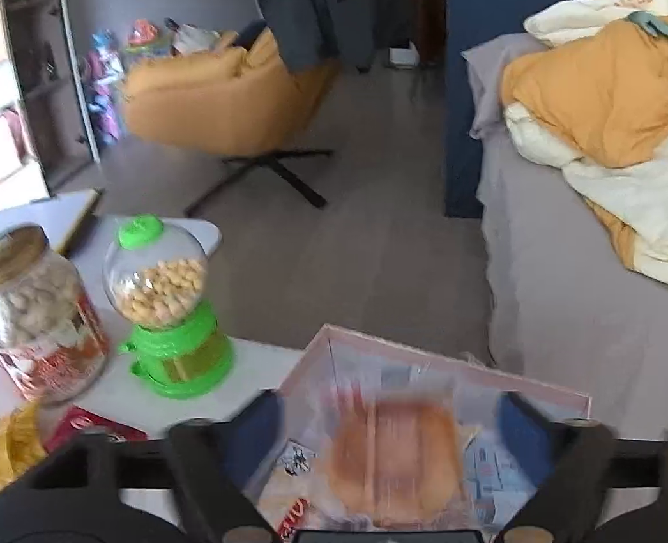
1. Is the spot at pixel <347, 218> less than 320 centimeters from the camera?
yes
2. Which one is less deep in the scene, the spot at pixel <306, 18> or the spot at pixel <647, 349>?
Looks like the spot at pixel <647, 349>.
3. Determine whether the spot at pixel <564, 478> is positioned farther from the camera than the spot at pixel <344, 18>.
no
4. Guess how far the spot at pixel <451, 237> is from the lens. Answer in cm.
Roughly 150.6 centimeters from the viewpoint.
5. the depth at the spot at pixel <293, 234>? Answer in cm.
I'd say 160.3 centimeters.
